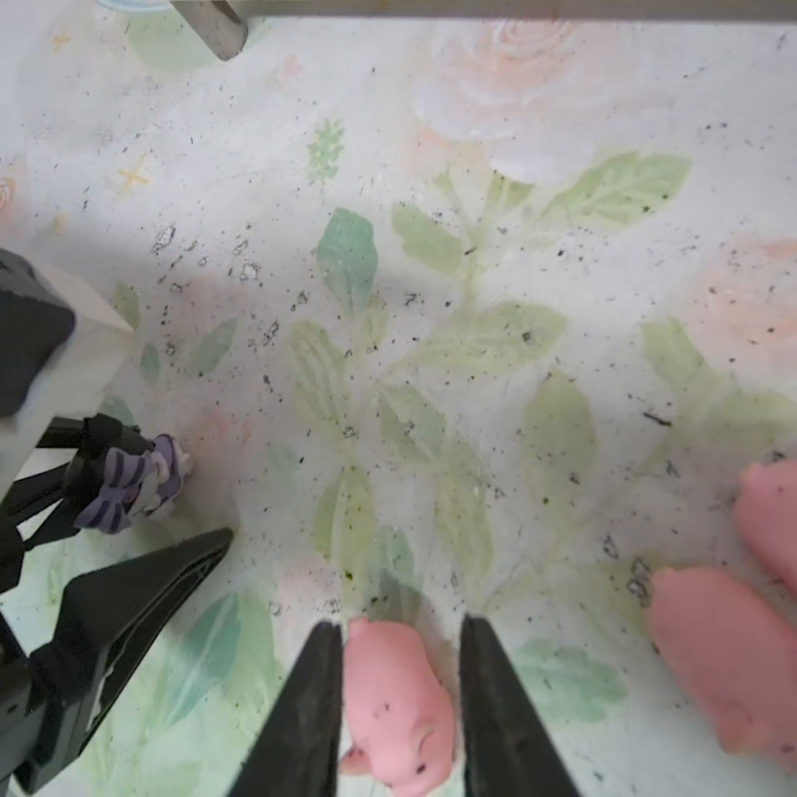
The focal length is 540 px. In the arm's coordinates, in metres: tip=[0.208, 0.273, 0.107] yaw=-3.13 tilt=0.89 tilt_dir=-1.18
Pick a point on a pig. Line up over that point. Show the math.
Pig: at (394, 701)
Where the gripper would land: (519, 599)
Gap right in the picture: about -0.034 m
Gap up in the picture: about -0.026 m
Picture right, in the arm's axes = (cos(yaw), sin(yaw)) = (cos(-3.13), sin(-3.13)) = (-1.000, -0.012)
Picture up, in the arm's axes = (-sin(yaw), cos(yaw)) = (0.012, -1.000)
Move = gap right * picture right + gap up * picture up = -0.034 * (-1.000, -0.012) + (-0.026) * (0.012, -1.000) = (0.034, 0.026) m
Target = tip + move = (0.208, 0.273) + (0.034, 0.026) = (0.242, 0.299) m
Length of the move = sqrt(0.034^2 + 0.026^2) = 0.043 m
Lined up before moving (within 0.02 m)? 0.043 >= 0.02, so no
